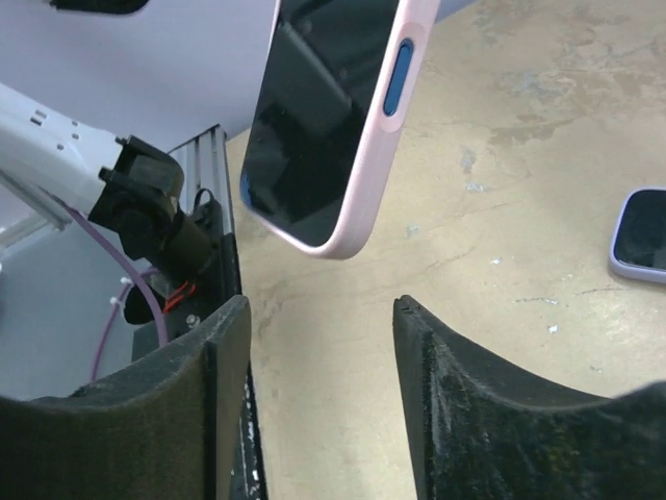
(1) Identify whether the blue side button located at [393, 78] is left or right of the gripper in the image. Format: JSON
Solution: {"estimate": "right"}
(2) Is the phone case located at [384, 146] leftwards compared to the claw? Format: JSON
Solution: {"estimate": false}
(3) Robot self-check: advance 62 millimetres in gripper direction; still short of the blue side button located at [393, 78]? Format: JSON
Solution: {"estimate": false}
